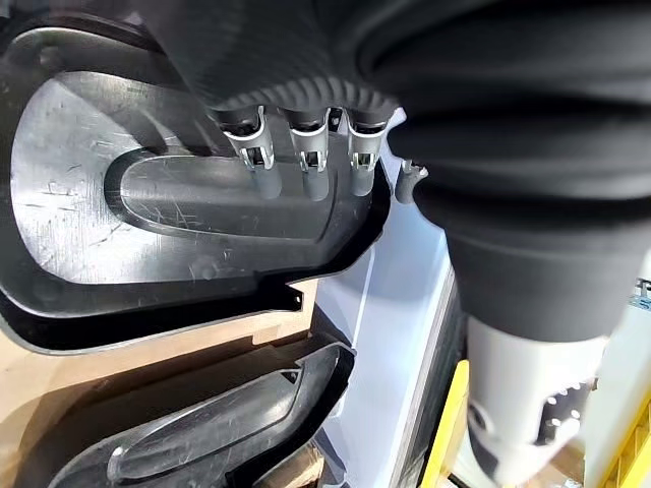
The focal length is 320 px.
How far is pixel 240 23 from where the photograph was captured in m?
0.06

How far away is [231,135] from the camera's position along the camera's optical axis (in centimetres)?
12.9

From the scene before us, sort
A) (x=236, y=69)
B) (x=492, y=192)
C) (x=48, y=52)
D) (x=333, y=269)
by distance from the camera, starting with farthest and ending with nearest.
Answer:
(x=333, y=269), (x=48, y=52), (x=236, y=69), (x=492, y=192)

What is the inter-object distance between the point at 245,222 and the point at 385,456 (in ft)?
1.19

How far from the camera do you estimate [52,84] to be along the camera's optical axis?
150 millimetres

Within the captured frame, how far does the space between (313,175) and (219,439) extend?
28.7 centimetres

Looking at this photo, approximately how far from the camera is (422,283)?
386mm

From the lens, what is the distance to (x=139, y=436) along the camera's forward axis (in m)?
0.25

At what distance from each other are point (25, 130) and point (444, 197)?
194 millimetres

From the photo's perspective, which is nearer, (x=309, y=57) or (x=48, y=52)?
(x=309, y=57)

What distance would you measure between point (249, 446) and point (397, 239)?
0.957 ft

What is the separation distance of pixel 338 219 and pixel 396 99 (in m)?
0.30

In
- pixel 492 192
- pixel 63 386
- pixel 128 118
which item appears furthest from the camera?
pixel 63 386

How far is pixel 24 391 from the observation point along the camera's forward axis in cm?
19.2

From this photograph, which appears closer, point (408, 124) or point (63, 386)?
point (408, 124)

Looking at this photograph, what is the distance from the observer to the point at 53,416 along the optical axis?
20.8cm

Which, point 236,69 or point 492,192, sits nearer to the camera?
point 492,192

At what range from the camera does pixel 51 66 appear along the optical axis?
0.15m

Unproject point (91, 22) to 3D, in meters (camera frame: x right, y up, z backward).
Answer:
(-0.115, 0.114, -0.150)

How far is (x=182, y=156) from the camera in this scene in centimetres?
21.1

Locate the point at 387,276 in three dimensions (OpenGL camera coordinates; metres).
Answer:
(0.070, -0.018, -0.411)

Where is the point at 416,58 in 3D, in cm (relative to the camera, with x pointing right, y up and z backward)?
(1.3, 3.3, -5.1)

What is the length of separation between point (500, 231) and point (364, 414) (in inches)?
17.40
